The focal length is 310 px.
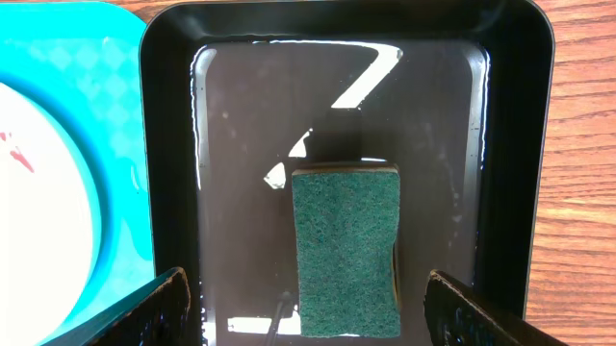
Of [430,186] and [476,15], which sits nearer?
[476,15]

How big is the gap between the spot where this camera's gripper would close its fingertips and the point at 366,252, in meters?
0.07

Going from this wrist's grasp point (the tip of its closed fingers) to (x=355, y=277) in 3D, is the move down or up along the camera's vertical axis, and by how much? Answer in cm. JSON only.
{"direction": "down", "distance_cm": 2.1}

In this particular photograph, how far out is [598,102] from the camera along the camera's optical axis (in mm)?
170

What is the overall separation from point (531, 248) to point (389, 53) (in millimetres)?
122

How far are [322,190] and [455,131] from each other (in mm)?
85

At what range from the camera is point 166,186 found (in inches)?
6.70

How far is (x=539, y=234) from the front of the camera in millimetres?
183

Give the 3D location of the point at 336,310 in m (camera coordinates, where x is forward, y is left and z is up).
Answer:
(0.167, -0.017, -0.075)

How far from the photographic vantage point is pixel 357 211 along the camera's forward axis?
159 mm

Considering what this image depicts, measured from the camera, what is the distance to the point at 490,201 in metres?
0.18

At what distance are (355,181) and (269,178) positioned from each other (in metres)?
0.06

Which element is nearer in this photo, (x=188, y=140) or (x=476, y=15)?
(x=476, y=15)

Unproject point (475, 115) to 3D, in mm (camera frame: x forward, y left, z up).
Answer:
(175, -96, 32)

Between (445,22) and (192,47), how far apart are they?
13.6cm

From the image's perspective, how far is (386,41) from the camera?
17.3 centimetres

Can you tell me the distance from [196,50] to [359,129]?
4.11 inches

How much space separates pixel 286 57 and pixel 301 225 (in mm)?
96

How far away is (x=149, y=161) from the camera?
0.514ft

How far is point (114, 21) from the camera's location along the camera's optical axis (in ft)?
0.59

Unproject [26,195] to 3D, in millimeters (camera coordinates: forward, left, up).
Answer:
(206, 186, -16)

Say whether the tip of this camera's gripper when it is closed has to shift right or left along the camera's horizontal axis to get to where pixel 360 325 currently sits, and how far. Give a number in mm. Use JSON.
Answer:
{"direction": "right", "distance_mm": 30}

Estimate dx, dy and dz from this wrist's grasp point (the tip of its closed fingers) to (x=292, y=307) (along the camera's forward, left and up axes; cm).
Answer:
(10.6, 0.8, -5.3)

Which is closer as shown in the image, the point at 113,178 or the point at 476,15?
the point at 476,15

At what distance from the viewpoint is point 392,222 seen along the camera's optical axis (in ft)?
0.52
